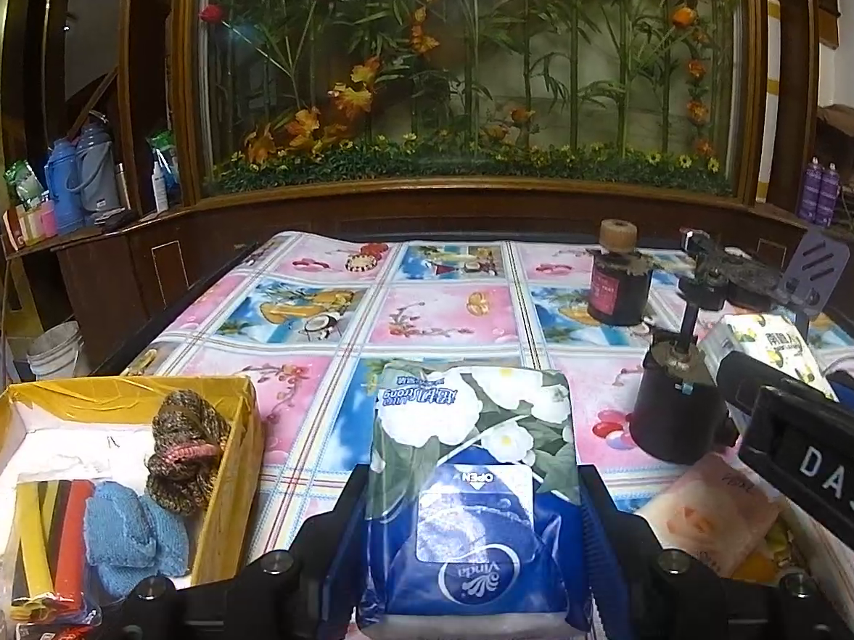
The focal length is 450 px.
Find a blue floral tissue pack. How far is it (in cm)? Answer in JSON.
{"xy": [471, 512], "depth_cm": 9.9}
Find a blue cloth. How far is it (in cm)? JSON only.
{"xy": [136, 539], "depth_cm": 14.3}
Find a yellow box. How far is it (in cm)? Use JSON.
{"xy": [116, 401], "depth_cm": 23.1}
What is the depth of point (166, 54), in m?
1.035
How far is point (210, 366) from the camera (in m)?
0.326
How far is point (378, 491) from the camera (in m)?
0.102
